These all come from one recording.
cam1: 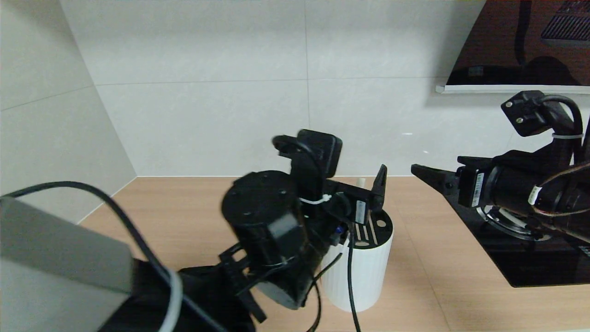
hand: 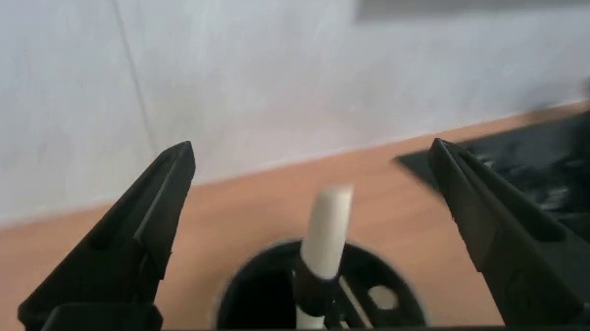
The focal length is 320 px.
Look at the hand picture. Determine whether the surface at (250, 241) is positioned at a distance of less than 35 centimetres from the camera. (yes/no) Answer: no
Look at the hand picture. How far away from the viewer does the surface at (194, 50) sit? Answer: around 56.5 centimetres
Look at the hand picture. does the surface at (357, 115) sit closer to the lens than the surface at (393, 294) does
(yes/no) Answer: no
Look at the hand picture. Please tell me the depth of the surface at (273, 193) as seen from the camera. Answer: around 65.1 centimetres
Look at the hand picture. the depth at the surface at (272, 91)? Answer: around 66.7 centimetres
